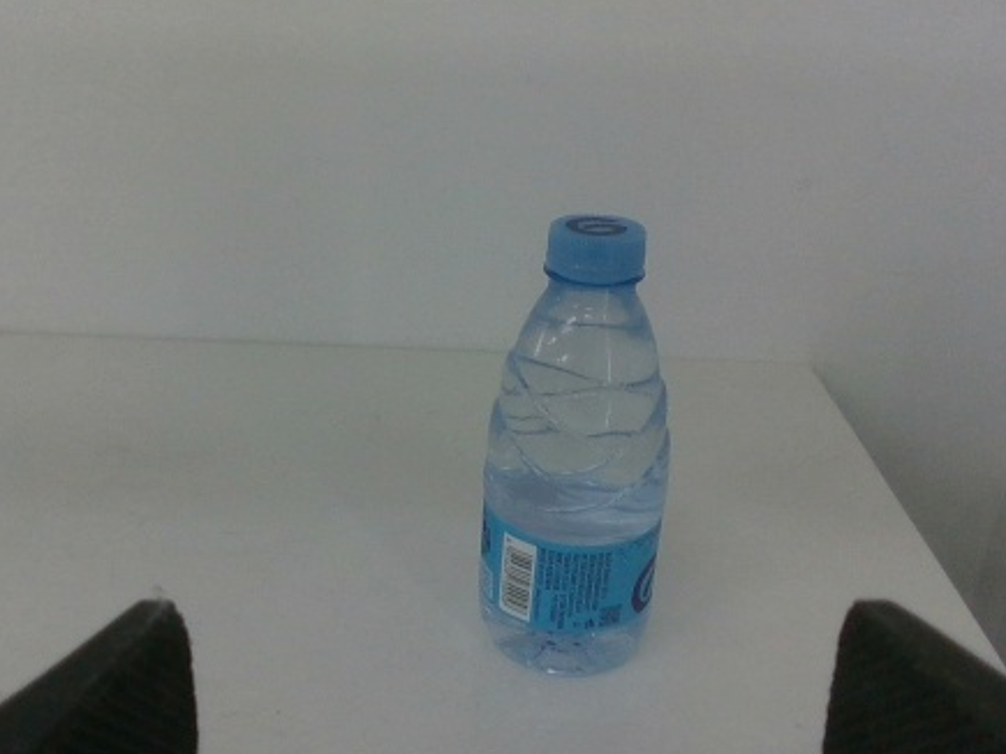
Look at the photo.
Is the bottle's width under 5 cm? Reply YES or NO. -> NO.
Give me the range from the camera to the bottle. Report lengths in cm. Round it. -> 35
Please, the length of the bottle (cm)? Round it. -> 16
